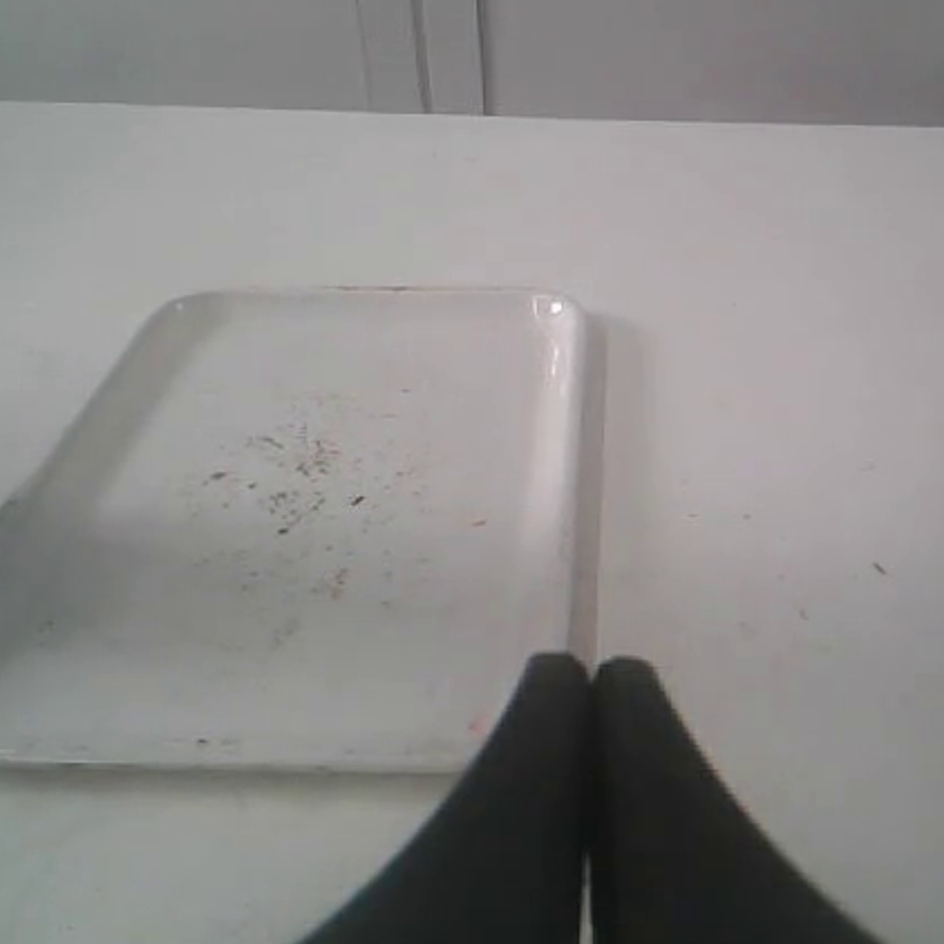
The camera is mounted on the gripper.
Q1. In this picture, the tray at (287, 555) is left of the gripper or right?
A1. Left

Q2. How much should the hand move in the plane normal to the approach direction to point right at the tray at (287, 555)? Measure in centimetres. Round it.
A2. 10cm to the left, 9cm down

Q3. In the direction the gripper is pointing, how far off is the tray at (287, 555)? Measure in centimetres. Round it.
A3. Approximately 24cm

